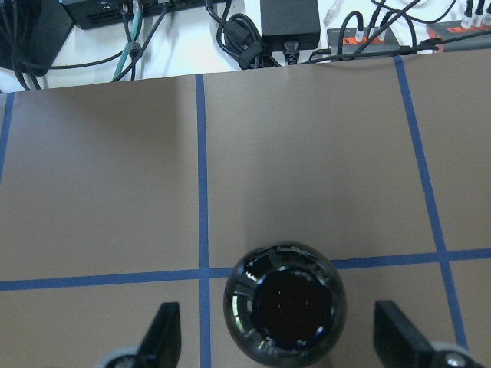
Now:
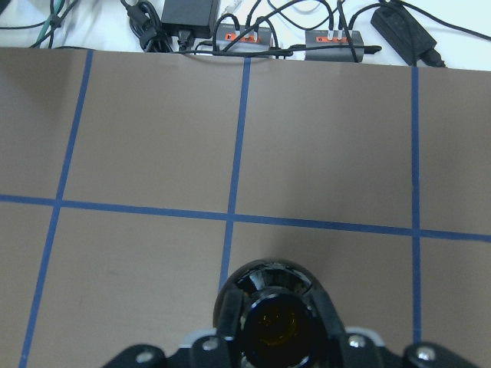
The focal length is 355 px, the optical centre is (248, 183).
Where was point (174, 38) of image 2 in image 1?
[275, 54]
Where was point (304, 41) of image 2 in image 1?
[433, 35]
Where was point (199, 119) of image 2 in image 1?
[359, 136]
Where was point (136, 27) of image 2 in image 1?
[234, 45]
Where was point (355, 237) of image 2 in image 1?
out of view
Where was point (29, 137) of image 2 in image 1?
[141, 191]
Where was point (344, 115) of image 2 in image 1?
out of view
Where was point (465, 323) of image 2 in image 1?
out of view
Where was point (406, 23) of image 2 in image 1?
out of view
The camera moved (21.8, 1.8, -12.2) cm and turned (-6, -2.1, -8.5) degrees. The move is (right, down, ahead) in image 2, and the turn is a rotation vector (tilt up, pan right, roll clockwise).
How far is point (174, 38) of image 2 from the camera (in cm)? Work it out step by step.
In image 1: (275, 54)
Lens distortion: small
Corrected for the turn = (275, 54) rotated by (6, 2.1, 8.5) degrees = (312, 16)
Shift in x = 312 − 174 = 138 px
Pixels from centre = 312 − 248 = 64 px
Depth = (focal length × move right − pixels from centre × move ahead) / shift = (355 × 21.8 − 64 × (-12.2)) / 138 = (7739 − (-780.8)) / 138 = 8519.8 / 138 = 61.7 cm
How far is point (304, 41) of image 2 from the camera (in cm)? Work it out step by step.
In image 1: (433, 35)
Lens distortion: small
Corrected for the turn = (433, 35) rotated by (6, 2.1, 8.5) degrees = (484, 18)
Shift in x = 484 − 304 = 180 px
Pixels from centre = 484 − 248 = 236 px
Depth = (focal length × move right − pixels from centre × move ahead) / shift = (355 × 21.8 − 236 × (-12.2)) / 180 = (7739 − (-2879.2)) / 180 = 10618.2 / 180 = 59.0 cm
